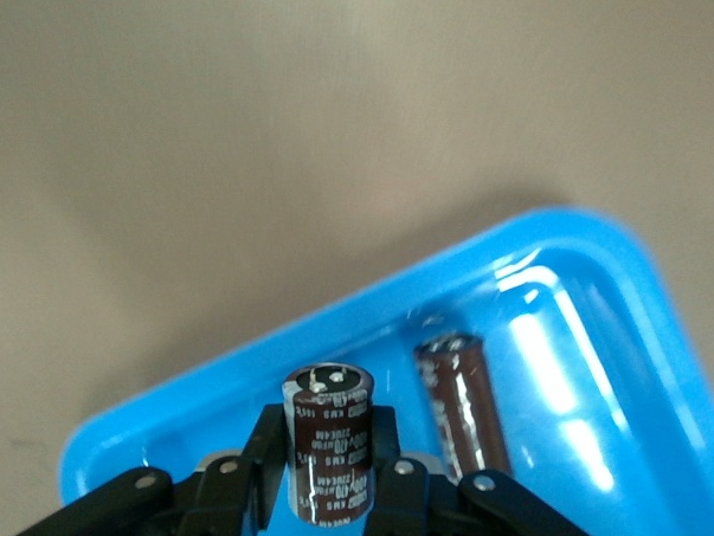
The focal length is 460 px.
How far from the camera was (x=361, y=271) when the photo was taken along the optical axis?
20.4 cm

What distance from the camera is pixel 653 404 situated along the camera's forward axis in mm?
176

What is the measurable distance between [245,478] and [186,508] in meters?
0.015

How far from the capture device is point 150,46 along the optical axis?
204 millimetres

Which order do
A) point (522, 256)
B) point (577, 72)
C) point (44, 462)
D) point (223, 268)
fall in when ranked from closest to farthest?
point (522, 256)
point (577, 72)
point (223, 268)
point (44, 462)

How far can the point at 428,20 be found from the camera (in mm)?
189

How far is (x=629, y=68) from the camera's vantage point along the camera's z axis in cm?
18.2

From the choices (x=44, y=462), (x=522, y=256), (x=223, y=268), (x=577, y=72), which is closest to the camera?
(x=522, y=256)

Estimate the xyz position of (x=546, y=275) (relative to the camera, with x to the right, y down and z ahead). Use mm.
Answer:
(79, 3, 192)

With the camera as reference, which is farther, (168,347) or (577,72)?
(168,347)

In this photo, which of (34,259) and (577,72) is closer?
(577,72)

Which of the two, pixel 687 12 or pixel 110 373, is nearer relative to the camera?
pixel 687 12

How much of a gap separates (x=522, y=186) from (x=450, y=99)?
0.047m

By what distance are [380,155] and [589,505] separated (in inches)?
7.08

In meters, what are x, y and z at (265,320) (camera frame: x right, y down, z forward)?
(-0.042, 0.024, 0.212)

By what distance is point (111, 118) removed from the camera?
0.210 metres

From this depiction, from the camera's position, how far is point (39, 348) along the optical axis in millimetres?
228

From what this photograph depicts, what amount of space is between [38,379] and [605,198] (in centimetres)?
28.1

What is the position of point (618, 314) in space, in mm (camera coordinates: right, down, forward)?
(98, 17, 171)

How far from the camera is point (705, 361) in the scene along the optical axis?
0.191 meters

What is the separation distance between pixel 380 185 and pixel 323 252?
0.039 metres

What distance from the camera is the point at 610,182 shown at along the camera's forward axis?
0.187 meters

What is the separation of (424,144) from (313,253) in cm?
6.7
